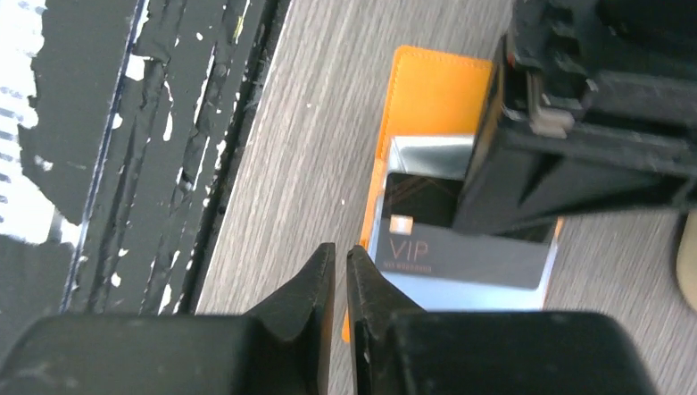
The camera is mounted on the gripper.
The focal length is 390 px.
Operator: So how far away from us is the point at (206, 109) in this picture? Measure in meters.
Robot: 0.201 m, roughly.
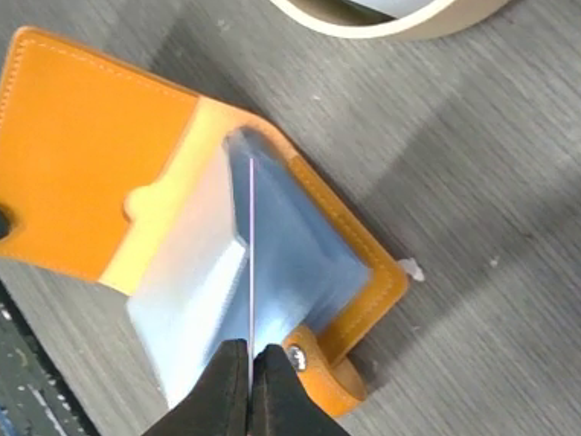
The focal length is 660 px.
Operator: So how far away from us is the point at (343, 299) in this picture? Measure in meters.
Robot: 0.205 m, roughly.
